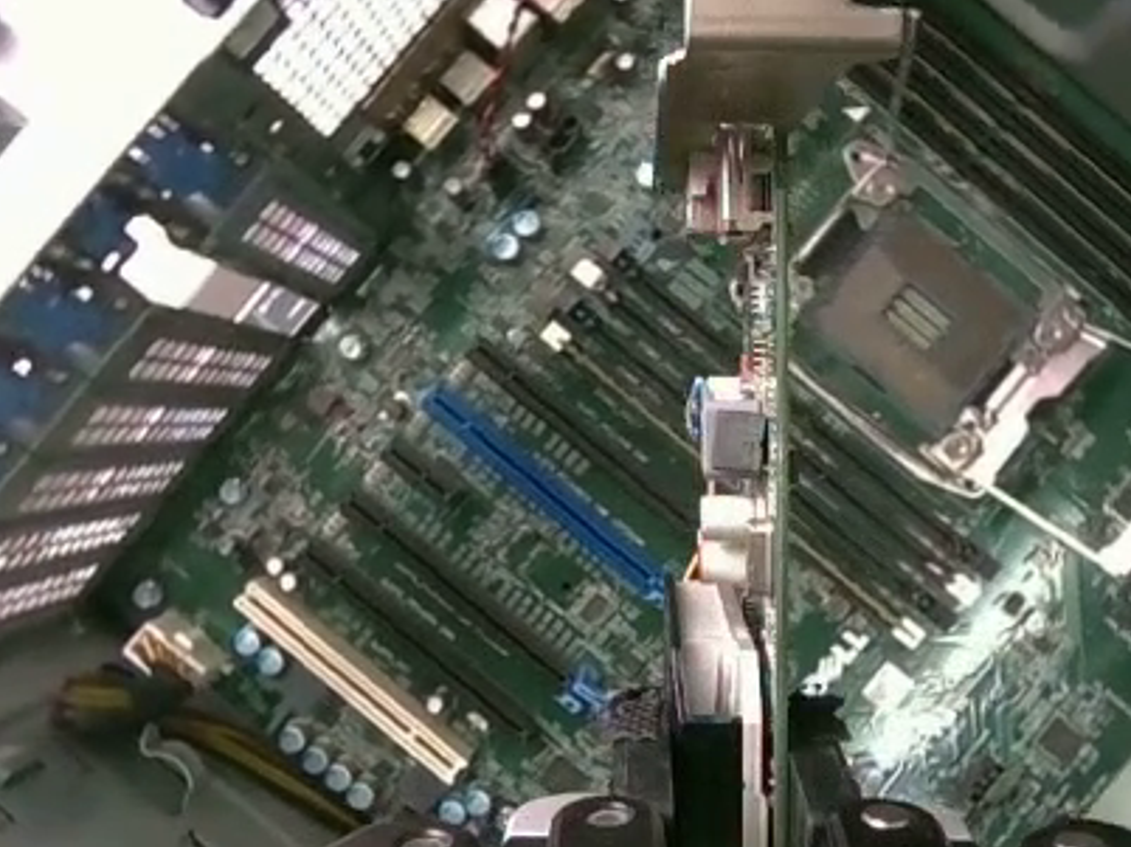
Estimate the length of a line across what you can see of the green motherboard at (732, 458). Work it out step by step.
True size ≈ 30.2 cm
Edge pixels: (367, 161), (1116, 770)
Size in pixels = sqrt((1116 - 367)^2 + (770 - 161)^2) = 965 px
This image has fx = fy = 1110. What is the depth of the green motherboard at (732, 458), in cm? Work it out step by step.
Distance from the camera = focal length * true size / size in pixels = 1110 * 30.2 / 965 = 34.7 cm
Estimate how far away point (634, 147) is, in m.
0.349
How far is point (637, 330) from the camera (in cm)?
34.5
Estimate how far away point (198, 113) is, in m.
0.232
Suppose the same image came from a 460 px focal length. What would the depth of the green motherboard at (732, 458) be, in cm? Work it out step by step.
Distance from the camera = focal length * true size / size in pixels = 460 * 30.2 / 965 = 14.4 cm
